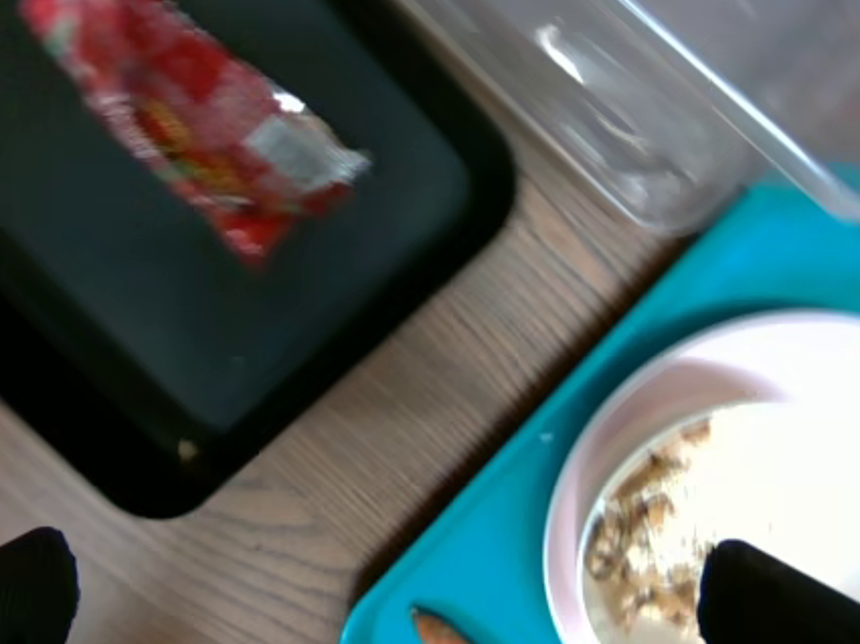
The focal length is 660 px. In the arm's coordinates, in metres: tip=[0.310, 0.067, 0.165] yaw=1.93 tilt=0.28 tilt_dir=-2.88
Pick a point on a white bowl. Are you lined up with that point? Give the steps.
White bowl: at (830, 361)
Spot straight below the gripper: (375, 345)
Offset right in the image ≈ 0.175 m
Offset up in the image ≈ -0.003 m
Image right, in the arm's axes = (cos(yaw), sin(yaw)) = (cos(1.93), sin(1.93)) = (-0.352, 0.936)
Image up, in the arm's axes = (-sin(yaw), cos(yaw)) = (-0.936, -0.352)
Move = offset right × image right + offset up × image up = 0.175 × (-0.352, 0.936) + (-0.003) × (-0.936, -0.352) = (-0.059, 0.165) m
New position = tip + move = (0.310, 0.067) + (-0.059, 0.165) = (0.251, 0.232) m
Length of the move = √((-0.059)² + 0.165²) = 0.175 m
Lined up (within 0.02 m)? 0.175 ≥ 0.02, so no
